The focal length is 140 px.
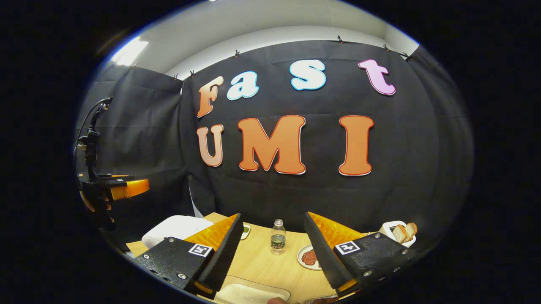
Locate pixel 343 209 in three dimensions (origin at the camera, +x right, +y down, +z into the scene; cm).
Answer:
(35.6, 30.8, 55.1)

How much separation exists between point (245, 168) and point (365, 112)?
695 millimetres

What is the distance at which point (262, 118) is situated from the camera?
26.61 inches

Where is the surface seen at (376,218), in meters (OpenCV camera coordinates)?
(0.555, 0.381, 0.469)

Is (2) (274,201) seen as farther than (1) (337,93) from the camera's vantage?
Yes

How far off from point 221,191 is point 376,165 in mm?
917

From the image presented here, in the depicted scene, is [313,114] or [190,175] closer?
[313,114]

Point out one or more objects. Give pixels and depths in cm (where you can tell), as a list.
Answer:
- rice cooker [171, 228]
- counter [262, 264]
- bottle [277, 237]: 41.9 cm

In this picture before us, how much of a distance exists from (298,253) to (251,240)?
0.835 feet

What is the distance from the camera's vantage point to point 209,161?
2.739 feet

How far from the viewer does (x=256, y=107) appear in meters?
0.682

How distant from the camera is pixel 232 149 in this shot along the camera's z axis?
2.494 feet

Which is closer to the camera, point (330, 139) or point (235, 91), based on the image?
point (330, 139)

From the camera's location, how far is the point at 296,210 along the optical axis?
64.9cm

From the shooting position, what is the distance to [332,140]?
55.7 centimetres

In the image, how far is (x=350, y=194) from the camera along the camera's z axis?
537mm

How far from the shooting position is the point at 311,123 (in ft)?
1.921

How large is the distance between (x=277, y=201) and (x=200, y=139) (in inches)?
26.80
